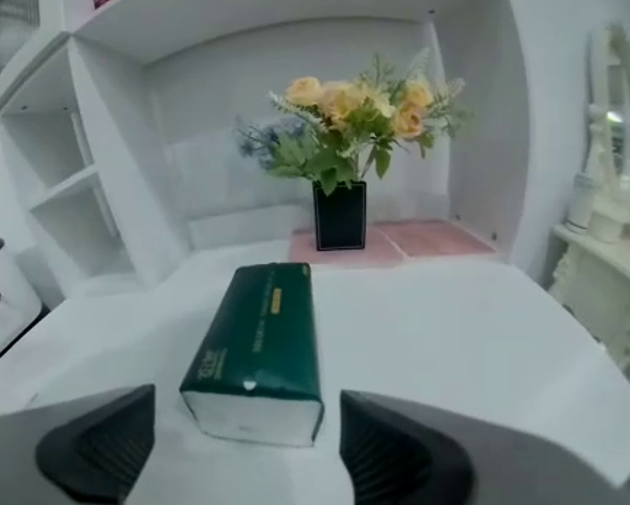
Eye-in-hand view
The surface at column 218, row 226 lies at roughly 535 mm from the camera.
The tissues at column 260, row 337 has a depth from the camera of 142 mm.
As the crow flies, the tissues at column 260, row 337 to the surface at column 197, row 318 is 186 mm.
